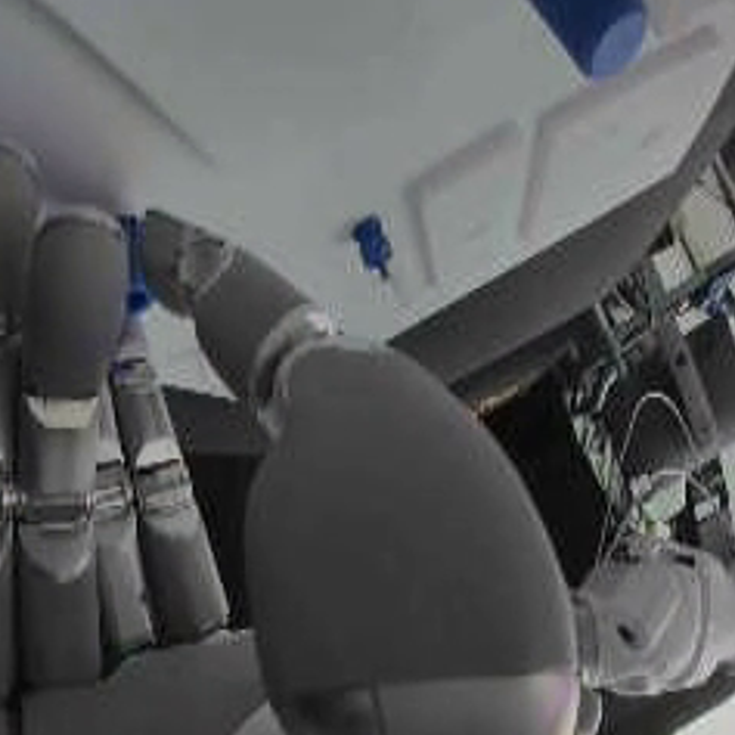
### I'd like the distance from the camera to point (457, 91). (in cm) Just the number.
13.0

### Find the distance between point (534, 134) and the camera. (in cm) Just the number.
17.3

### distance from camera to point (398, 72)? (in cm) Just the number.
11.0

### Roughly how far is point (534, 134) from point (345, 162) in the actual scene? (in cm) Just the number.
9.2

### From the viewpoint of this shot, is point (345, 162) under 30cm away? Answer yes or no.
yes

